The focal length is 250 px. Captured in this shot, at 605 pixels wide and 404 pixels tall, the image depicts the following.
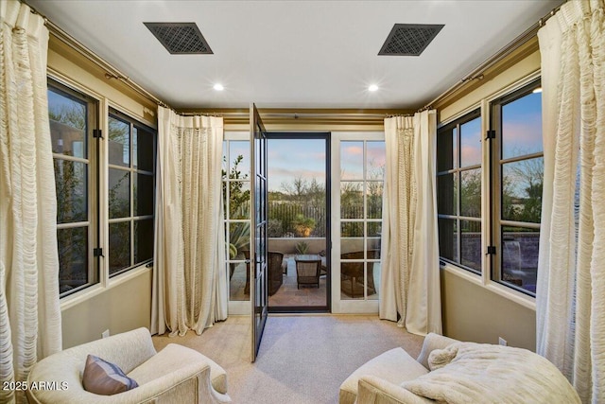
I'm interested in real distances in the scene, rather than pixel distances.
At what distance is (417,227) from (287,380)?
1.94 m

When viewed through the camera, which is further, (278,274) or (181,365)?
(278,274)

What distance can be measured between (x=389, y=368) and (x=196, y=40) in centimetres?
252

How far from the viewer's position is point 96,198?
80.7 inches

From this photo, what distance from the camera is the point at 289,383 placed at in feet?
6.36

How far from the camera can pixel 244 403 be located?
1752mm

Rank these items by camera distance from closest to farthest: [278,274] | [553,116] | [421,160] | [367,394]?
[367,394]
[553,116]
[421,160]
[278,274]

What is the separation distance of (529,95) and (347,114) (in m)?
1.63

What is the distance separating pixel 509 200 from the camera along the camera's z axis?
192 centimetres

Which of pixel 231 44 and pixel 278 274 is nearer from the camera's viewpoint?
pixel 231 44

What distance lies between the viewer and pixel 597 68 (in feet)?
3.81

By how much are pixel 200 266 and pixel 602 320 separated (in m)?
3.00

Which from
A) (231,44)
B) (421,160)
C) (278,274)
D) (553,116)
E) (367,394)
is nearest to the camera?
(367,394)

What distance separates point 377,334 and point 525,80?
2553mm

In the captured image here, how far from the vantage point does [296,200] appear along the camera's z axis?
346cm

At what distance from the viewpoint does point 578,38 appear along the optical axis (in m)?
1.25

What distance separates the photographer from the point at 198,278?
278cm

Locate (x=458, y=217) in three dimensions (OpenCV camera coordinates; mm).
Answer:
(1574, 152, 2482)

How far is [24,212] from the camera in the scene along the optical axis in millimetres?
1282

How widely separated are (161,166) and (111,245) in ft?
2.91

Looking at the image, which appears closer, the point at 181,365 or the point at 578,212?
the point at 578,212

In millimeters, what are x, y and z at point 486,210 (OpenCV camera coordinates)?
(1535, 71, 2061)

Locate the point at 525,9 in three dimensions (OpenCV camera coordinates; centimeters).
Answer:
(131, -113, 145)
